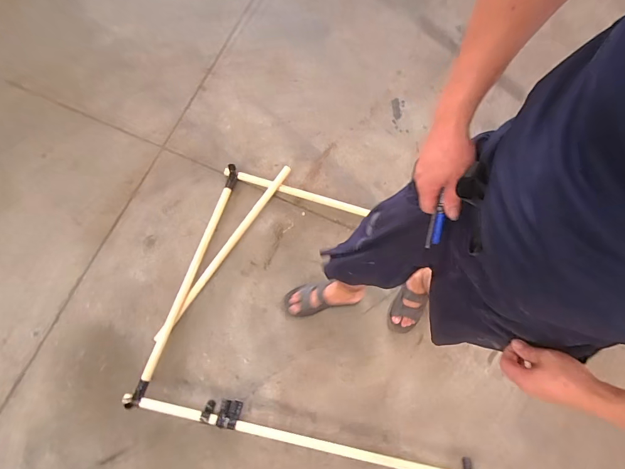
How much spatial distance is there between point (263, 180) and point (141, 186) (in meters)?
0.496

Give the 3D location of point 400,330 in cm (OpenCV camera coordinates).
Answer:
(31.3, 34.2, 126.2)

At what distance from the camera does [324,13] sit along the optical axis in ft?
5.129

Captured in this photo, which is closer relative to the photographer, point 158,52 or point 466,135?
point 466,135

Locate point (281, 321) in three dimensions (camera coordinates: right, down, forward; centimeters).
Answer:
(-11.3, 31.6, 128.6)

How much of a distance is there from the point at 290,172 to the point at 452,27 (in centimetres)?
96.6

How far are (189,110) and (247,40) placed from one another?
15.88 inches

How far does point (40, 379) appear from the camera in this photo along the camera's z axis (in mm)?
1254

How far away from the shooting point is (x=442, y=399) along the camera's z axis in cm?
123.9

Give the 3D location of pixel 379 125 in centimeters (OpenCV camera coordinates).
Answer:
(27.3, -44.1, 143.1)

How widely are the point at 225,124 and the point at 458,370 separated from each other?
129.3cm

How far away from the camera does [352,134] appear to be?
4.651 feet

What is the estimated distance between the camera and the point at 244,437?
1.226 metres

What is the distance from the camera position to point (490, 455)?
3.967ft

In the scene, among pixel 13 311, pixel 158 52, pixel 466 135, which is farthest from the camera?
pixel 158 52

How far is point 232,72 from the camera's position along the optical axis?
4.977ft

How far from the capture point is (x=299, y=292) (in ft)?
4.080

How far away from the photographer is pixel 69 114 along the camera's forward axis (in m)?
1.516

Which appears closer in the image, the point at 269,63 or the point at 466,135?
the point at 466,135

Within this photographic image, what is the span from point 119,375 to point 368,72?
1.514 metres

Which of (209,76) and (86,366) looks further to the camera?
(209,76)

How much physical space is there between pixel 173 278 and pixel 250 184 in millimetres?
457

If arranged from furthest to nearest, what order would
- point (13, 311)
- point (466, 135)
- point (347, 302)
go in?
1. point (13, 311)
2. point (347, 302)
3. point (466, 135)
